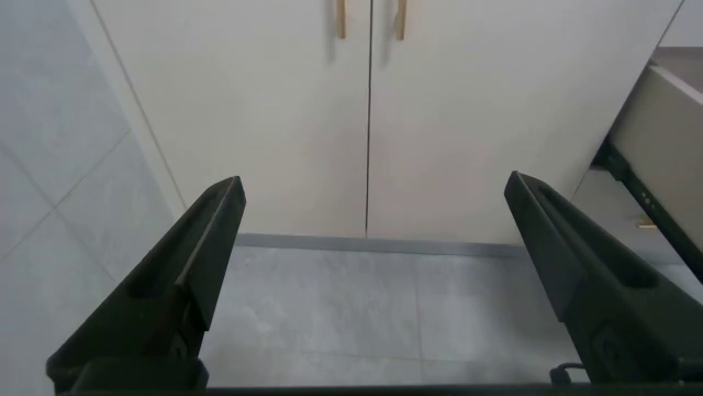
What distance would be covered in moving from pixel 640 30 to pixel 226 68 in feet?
1.963

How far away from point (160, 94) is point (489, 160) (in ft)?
1.914

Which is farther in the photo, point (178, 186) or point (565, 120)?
point (178, 186)

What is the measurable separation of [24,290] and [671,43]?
0.918 metres

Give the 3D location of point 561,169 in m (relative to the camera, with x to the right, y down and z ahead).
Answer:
(0.405, -0.060, 0.664)

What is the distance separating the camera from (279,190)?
29.08 inches

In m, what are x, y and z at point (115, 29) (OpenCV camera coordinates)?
(-0.336, -0.251, 0.514)

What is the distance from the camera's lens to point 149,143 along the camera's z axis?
0.658 meters

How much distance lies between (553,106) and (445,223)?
322 mm

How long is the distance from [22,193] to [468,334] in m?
0.823

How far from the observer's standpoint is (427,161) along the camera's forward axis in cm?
66.4

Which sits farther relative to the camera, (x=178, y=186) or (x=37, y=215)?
(x=178, y=186)

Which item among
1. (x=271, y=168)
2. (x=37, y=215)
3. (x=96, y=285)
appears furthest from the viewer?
(x=271, y=168)

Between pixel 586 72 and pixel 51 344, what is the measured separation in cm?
85.7

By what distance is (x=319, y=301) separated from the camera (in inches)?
34.13

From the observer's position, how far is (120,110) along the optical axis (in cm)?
59.9

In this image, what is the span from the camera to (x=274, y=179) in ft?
2.349

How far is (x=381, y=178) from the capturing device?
0.701 meters

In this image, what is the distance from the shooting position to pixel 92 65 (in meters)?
0.533

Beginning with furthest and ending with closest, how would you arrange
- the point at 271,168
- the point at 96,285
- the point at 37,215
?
the point at 271,168 → the point at 96,285 → the point at 37,215

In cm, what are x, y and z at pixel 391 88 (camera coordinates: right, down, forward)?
(7.0, -17.9, 56.1)

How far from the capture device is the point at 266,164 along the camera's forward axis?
2.257 feet
